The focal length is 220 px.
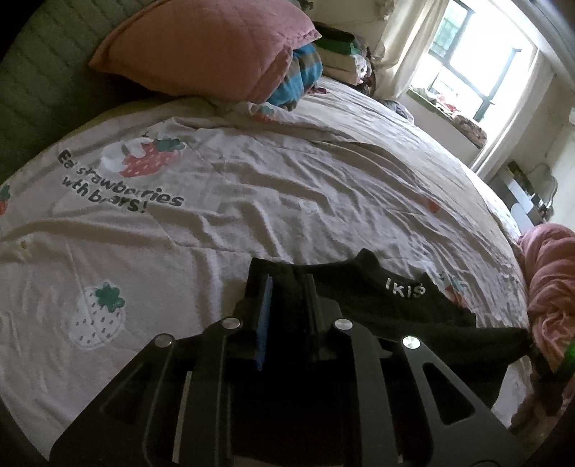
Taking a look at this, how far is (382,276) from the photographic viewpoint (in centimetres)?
27.0

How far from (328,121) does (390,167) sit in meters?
0.254

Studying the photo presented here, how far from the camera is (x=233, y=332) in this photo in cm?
7.3

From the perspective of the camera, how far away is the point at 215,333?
7.2 cm

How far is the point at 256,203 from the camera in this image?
0.926ft

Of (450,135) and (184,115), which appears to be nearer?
(184,115)

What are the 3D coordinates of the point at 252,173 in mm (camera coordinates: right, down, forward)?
(-52, -83, 321)

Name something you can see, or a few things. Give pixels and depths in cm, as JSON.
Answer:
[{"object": "black garment", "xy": [395, 309], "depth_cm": 24.8}, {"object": "bed", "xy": [252, 201], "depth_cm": 28.0}]

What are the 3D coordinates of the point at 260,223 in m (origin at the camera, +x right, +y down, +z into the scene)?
(-0.032, -0.008, 0.270)

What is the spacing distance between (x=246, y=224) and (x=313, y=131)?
0.296m

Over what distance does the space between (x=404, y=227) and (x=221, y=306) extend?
348 mm

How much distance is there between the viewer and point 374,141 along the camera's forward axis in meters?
0.639

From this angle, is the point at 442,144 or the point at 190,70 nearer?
the point at 190,70

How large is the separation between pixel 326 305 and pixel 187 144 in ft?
1.123

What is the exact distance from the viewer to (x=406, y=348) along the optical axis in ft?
0.207

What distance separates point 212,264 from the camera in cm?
21.8

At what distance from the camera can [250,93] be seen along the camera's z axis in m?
0.392

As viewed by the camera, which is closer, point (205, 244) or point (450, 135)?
point (205, 244)
